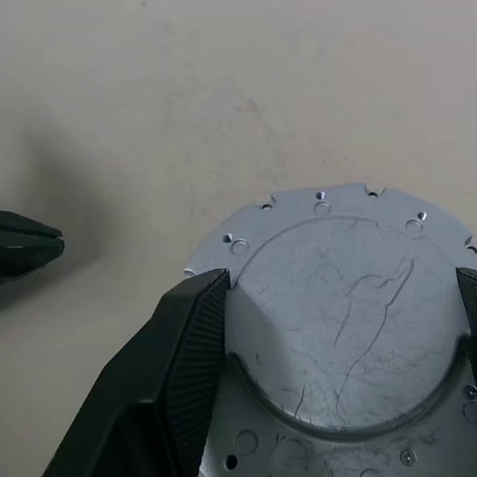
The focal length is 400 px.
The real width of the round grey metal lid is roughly 6.8 cm.
